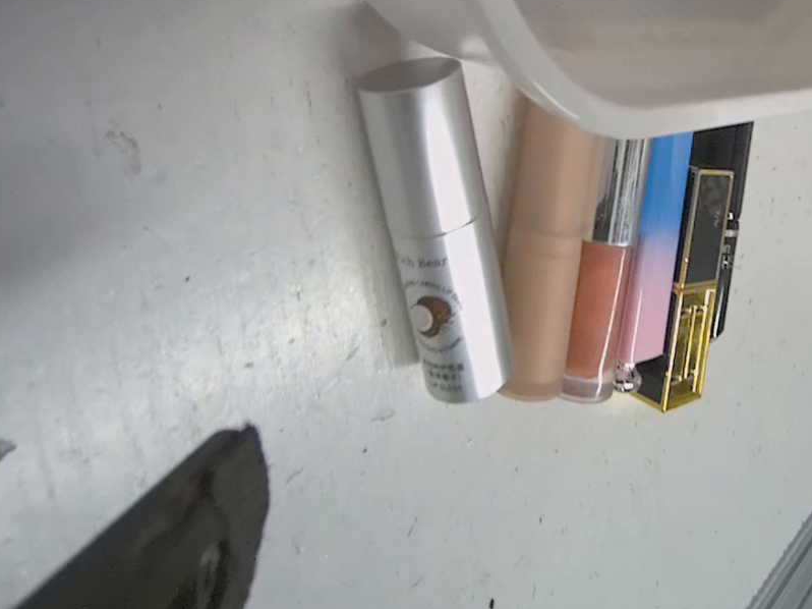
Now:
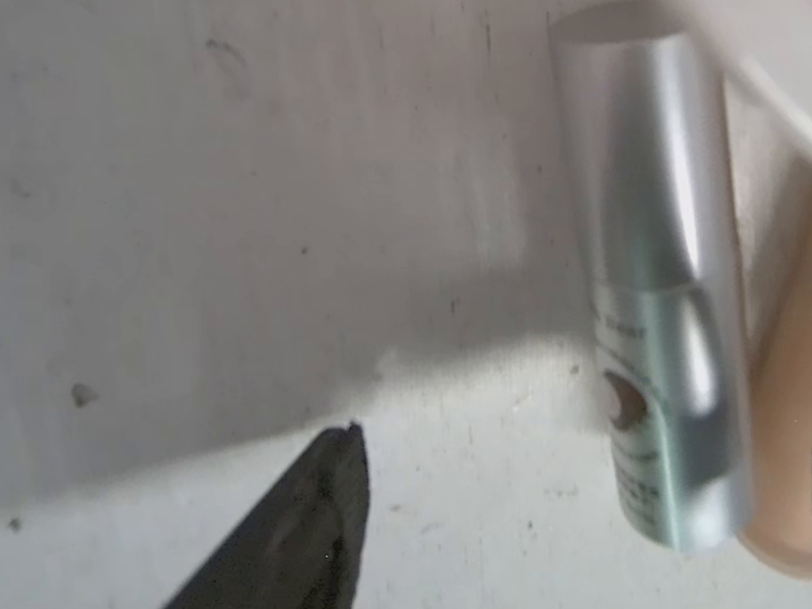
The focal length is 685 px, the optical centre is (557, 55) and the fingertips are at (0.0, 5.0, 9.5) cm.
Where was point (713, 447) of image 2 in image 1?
[490, 329]
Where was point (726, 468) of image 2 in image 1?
[497, 342]
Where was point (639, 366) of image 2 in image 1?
[443, 283]
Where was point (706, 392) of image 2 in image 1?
[483, 292]
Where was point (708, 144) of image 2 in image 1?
[464, 141]
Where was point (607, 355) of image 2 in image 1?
[419, 288]
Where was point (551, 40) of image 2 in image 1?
[350, 94]
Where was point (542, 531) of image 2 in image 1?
[373, 451]
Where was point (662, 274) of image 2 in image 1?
[449, 223]
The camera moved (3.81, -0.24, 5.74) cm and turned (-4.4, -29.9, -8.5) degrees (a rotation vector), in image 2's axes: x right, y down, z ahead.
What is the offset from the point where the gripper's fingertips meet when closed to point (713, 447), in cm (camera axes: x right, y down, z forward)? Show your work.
Same point in image 1: (490, 329)
Lens distortion: small
Corrected for the turn = (490, 329) rotated by (4.4, 29.9, 8.5) degrees = (821, 301)
Shift in y = 301 - 447 = -146 px
Pixels from centre = 301 - 55 = 246 px
Depth = (focal length · move down - pixels from centre · move ahead) / shift = (685 · (-0.24) - 246 · 5.74) / (-146) = (-164.4 - 1412.04) / (-146) = -1576.44 / (-146) = 10.8 cm
Right of the camera ≈ 2.4 cm
Down from the camera ≈ 5.8 cm
Offset = (right, down, depth) - fingertips = (2.4, 5.8, 10.8) - (0.0, 5.0, 9.5) = (2.4, 0.8, 1.3) cm
Would closing now pinch that exact spot? maybe
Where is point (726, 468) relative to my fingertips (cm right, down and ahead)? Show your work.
Same point in image 1: (497, 342)
Lens distortion: small
Corrected for the turn = (497, 342) rotated by (4.4, 29.9, 8.5) degrees = (827, 316)
Shift in y = 316 - 468 = -152 px
Pixels from centre = 316 - 55 = 261 px
Depth = (focal length · move down - pixels from centre · move ahead) / shift = (685 · (-0.24) - 261 · 5.74) / (-152) = (-164.4 - 1498.14) / (-152) = -1662.54 / (-152) = 10.9 cm
Right of the camera ≈ 2.6 cm
Down from the camera ≈ 6.1 cm
Offset = (right, down, depth) - fingertips = (2.6, 6.1, 10.9) - (0.0, 5.0, 9.5) = (2.6, 1.1, 1.4) cm
Would closing now pinch that exact spot? maybe
